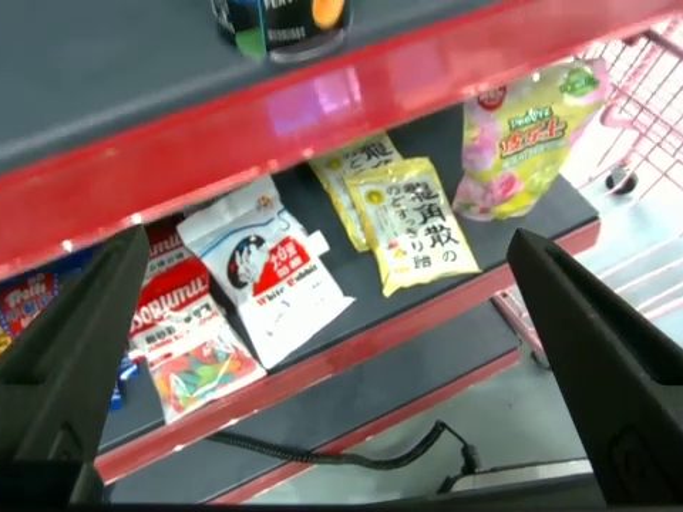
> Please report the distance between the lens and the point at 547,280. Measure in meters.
0.112 meters
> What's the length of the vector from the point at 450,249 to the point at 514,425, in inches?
22.2 inches
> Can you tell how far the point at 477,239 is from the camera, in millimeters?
663 millimeters
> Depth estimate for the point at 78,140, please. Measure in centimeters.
18.4 centimeters
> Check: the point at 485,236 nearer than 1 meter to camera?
Yep
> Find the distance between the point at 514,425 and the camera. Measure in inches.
39.6 inches
